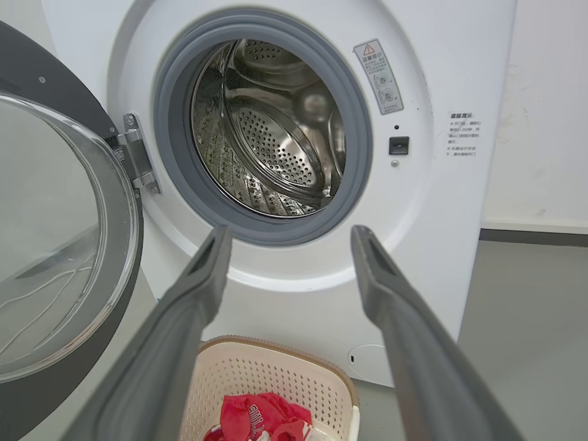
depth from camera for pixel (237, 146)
about 84.1 cm
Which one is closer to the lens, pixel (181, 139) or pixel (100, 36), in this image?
pixel (100, 36)
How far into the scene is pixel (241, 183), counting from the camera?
about 80.1 cm
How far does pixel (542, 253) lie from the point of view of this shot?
about 89.4 cm
